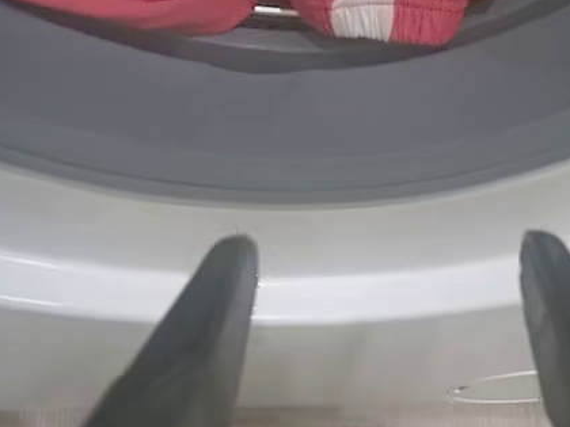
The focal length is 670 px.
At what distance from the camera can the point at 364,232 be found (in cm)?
27.2

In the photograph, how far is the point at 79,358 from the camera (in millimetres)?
353

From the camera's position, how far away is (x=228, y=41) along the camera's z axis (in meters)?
0.263

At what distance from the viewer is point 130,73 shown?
259mm

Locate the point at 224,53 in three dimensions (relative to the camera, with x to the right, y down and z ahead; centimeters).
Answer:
(-2.2, -6.1, 26.2)

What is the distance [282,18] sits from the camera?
0.254 m

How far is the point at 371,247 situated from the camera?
0.919 ft

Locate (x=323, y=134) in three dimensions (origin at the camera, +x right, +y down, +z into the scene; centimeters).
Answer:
(1.4, -2.8, 23.8)

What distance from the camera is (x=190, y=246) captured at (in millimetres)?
284

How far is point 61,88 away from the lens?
0.836 ft

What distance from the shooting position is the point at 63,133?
24.8 centimetres

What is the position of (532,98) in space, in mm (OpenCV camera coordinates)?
(82, -39, 213)
